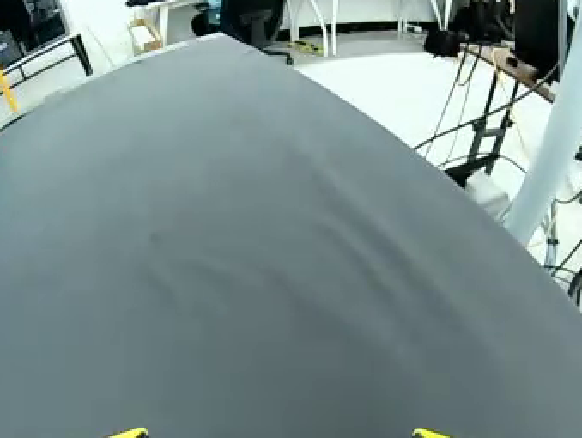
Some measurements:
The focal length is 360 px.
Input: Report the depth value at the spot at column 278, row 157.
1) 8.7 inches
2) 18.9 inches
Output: 2)
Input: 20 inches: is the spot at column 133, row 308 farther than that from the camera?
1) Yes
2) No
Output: 2)
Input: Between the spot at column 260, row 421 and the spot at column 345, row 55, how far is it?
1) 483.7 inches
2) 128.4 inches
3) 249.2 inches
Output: 2)
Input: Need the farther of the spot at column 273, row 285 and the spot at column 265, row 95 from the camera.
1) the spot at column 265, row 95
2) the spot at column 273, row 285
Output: 1)
